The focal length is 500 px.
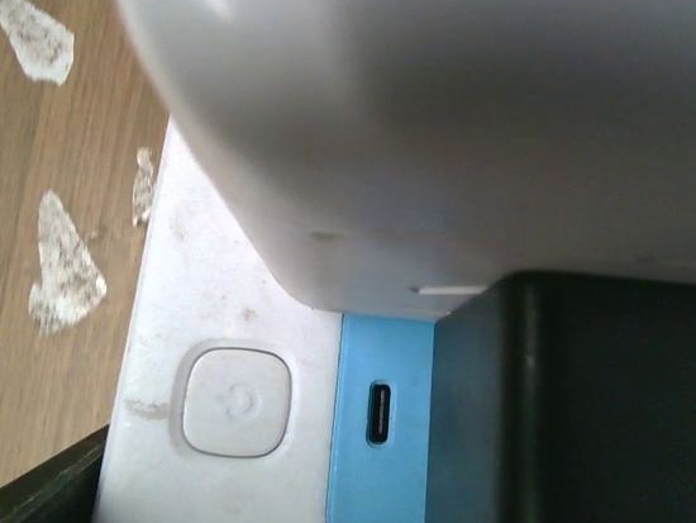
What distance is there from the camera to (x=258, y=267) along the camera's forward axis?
76 mm

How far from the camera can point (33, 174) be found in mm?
124

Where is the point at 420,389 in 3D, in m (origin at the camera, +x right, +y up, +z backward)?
(0.011, -0.019, -0.074)

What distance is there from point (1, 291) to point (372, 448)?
0.097m

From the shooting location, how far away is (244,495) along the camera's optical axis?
70mm

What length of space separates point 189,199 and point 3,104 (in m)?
0.088

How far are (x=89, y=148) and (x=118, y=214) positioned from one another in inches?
0.78

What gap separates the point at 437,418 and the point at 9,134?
126 millimetres

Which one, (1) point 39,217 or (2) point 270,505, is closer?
(2) point 270,505

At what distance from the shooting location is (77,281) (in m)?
0.116

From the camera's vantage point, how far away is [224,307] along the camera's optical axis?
0.075m

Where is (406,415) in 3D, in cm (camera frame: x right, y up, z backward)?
(0.9, -2.3, -7.3)

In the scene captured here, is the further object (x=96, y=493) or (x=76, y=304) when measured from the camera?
(x=76, y=304)

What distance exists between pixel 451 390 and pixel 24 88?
0.132 meters

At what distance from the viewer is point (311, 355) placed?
0.075 m

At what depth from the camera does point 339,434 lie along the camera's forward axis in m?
0.072

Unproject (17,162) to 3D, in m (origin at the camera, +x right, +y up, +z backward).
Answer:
(-0.082, 0.024, -0.125)

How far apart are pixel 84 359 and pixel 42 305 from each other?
0.017 m

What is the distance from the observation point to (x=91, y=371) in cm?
11.0

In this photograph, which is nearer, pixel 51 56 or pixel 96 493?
pixel 96 493

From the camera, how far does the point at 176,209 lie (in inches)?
3.00
